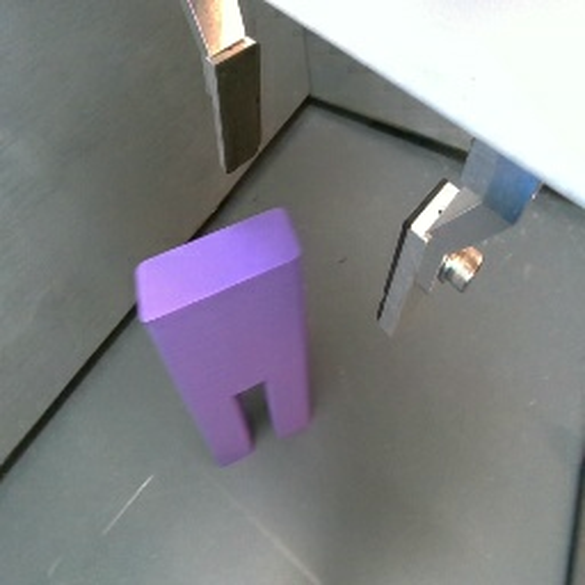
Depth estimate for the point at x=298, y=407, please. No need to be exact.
about 18 cm
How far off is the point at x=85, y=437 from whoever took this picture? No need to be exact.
about 20 cm
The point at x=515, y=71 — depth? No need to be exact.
about 6 cm
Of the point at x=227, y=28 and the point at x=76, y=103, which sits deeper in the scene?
the point at x=76, y=103
